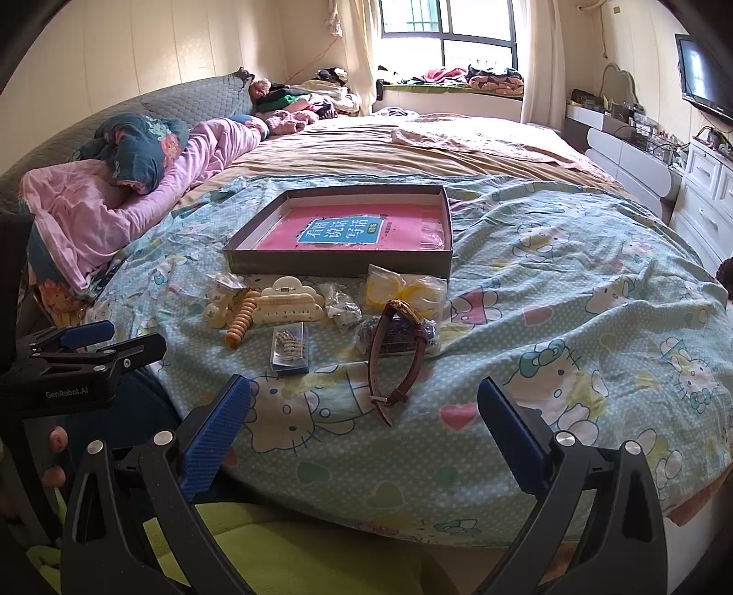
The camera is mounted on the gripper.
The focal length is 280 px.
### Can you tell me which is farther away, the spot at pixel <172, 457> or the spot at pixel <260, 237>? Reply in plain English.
Probably the spot at pixel <260, 237>.

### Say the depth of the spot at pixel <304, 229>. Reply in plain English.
Approximately 446 mm.

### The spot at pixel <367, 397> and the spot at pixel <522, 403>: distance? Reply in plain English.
They're about 129 mm apart.

